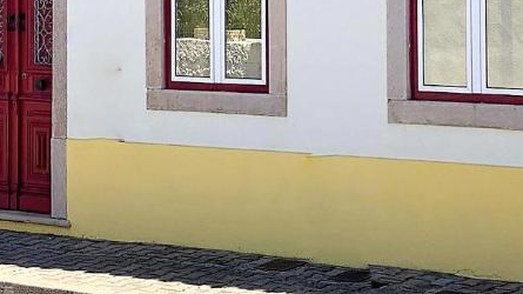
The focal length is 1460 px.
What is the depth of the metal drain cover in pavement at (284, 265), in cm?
937.5
